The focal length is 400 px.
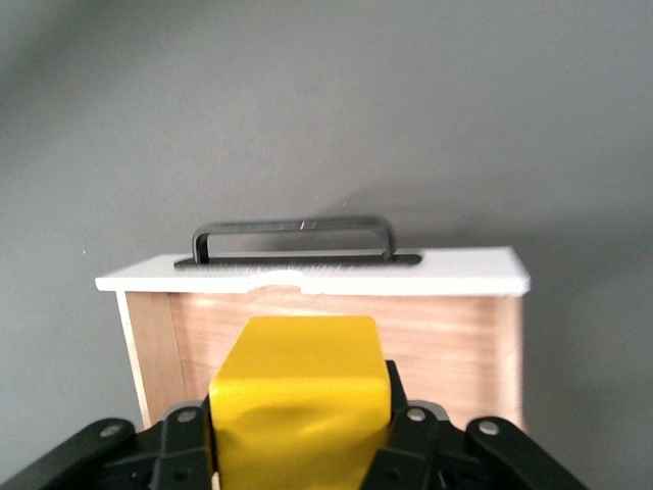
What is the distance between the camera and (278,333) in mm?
139

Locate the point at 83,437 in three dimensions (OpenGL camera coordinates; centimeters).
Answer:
(-6.6, -5.1, -10.5)

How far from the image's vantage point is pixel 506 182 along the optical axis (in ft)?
1.252

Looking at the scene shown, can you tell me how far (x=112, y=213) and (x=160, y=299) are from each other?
21.1cm

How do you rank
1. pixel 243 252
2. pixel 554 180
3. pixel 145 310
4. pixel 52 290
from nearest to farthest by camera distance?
pixel 145 310
pixel 554 180
pixel 243 252
pixel 52 290

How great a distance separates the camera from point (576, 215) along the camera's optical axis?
1.227 feet

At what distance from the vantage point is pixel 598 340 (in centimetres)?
40.1

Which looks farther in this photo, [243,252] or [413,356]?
[243,252]

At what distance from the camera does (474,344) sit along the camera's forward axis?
31.2cm

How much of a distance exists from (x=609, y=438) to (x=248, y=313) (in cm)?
41.2

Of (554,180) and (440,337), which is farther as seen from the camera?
(554,180)

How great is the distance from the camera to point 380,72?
0.383m

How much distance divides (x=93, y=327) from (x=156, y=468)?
57.4 cm

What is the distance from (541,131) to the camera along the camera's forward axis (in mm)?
362

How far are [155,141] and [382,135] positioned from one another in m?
0.267

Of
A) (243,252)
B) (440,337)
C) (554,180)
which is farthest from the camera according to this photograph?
(243,252)

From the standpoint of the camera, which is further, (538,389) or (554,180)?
(538,389)

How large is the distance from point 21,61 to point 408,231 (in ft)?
1.672

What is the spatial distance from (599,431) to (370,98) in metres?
0.432

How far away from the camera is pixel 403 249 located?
1.400ft

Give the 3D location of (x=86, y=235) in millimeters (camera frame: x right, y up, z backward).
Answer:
(-328, 15, -529)

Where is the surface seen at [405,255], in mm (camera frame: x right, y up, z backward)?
(55, -7, -287)

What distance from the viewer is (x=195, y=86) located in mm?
434
